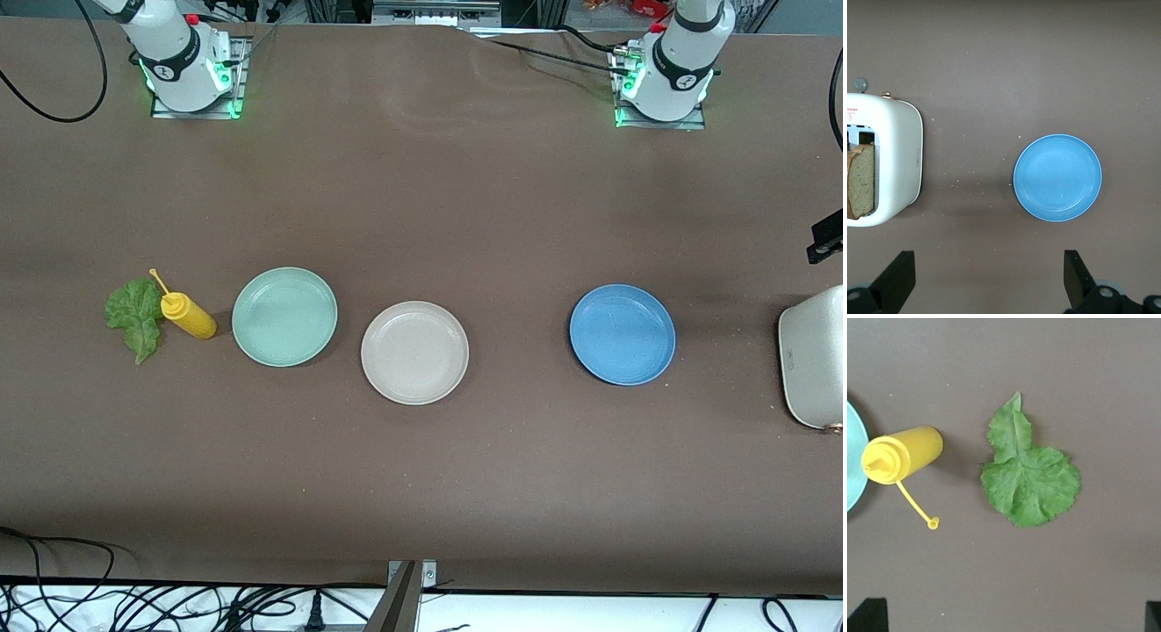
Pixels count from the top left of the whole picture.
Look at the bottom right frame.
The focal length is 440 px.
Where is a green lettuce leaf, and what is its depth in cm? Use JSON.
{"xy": [1030, 475], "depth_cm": 55.8}
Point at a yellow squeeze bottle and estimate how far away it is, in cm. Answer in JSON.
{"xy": [905, 455], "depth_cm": 42.7}
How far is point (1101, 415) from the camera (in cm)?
55.5
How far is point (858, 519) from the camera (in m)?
0.580
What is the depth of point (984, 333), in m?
0.540
